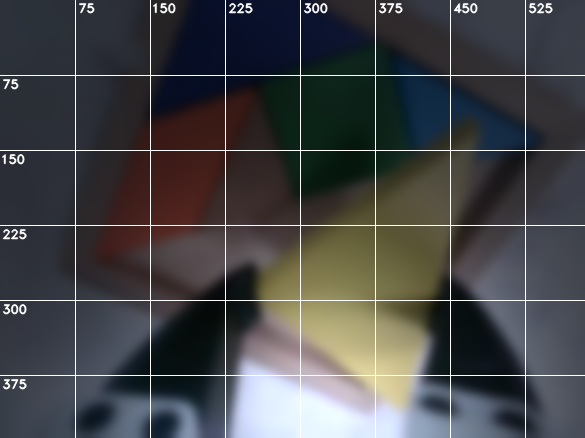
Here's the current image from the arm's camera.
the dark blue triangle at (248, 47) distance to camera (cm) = 11.1
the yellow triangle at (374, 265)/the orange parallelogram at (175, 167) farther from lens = orange parallelogram
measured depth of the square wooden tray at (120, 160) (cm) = 13.0
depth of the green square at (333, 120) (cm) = 11.6
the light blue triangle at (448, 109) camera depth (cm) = 11.5
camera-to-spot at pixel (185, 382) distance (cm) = 8.4
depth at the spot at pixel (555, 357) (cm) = 14.9
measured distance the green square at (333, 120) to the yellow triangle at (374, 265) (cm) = 4.2
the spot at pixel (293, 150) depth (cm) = 12.0
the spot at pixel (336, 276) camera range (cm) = 10.9
